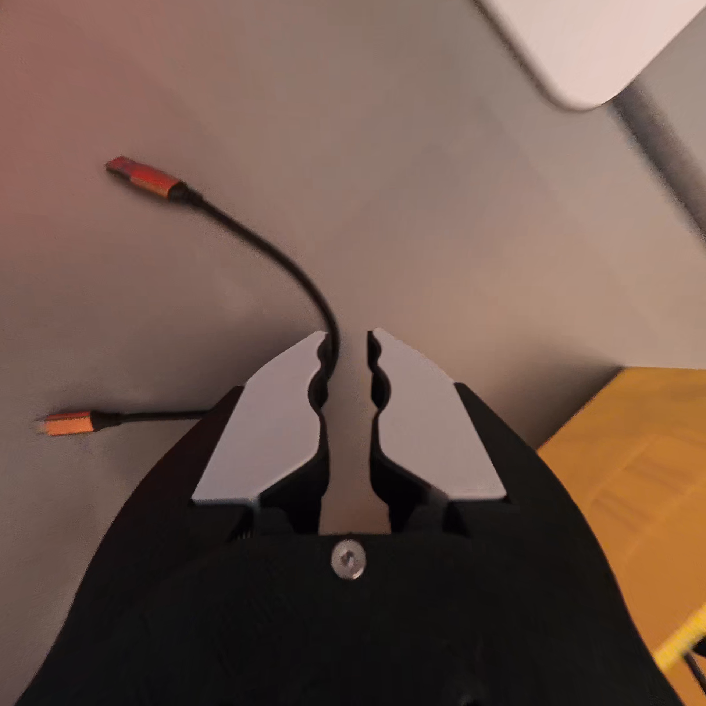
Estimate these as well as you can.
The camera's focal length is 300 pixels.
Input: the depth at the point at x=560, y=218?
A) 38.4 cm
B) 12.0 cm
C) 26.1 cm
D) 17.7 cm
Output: D) 17.7 cm
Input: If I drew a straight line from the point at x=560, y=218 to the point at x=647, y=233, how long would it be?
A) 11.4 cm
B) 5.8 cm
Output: B) 5.8 cm
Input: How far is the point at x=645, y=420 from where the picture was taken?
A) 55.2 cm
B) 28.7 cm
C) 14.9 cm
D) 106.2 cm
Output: C) 14.9 cm
